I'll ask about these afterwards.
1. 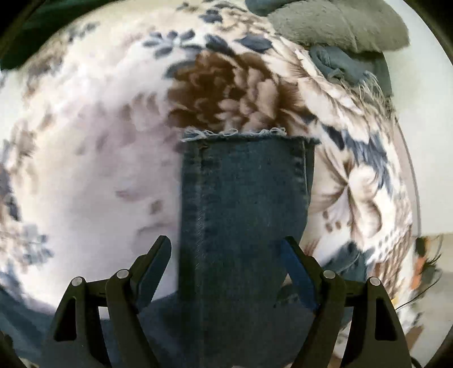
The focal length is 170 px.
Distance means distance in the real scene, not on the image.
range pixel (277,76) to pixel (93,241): 0.280 metres
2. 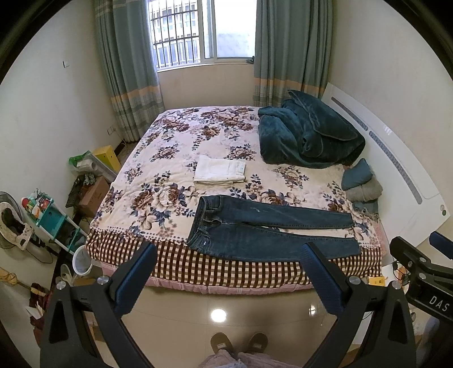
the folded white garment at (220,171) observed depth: 0.961 metres
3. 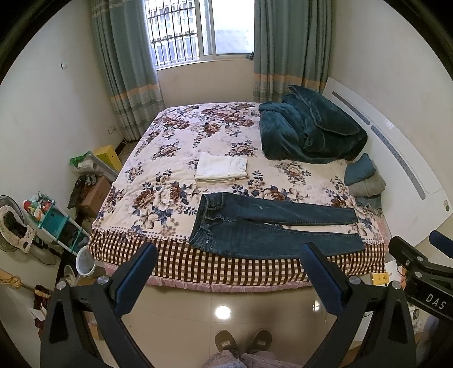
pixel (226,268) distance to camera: 0.634 metres
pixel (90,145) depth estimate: 1.441 metres
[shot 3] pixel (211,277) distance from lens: 0.634 metres
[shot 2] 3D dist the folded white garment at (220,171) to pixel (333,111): 0.884 metres
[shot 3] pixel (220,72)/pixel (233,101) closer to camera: Pixel (220,72)
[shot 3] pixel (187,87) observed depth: 1.717 metres
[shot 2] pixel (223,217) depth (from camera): 0.727 metres
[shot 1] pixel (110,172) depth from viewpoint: 0.132 metres
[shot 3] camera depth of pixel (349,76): 0.995 metres
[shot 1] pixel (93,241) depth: 0.123 metres
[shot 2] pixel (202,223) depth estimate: 0.707 metres
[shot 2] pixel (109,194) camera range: 0.925 metres
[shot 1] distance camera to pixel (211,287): 0.131 metres
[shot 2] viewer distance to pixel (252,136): 1.297 metres
